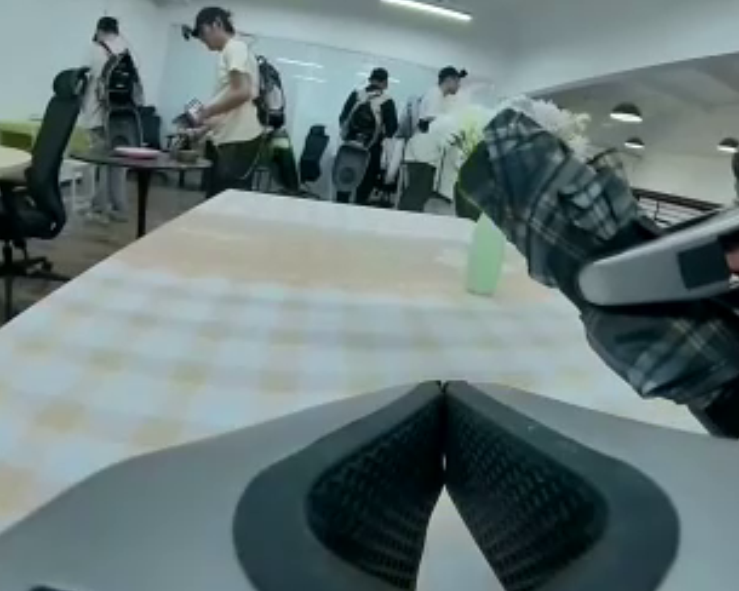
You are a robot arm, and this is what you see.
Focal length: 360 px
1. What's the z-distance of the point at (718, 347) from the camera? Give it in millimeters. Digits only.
138
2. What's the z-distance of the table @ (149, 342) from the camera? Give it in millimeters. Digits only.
332
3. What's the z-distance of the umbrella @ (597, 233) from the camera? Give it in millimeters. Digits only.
179
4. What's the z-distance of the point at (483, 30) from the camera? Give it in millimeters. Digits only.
4986
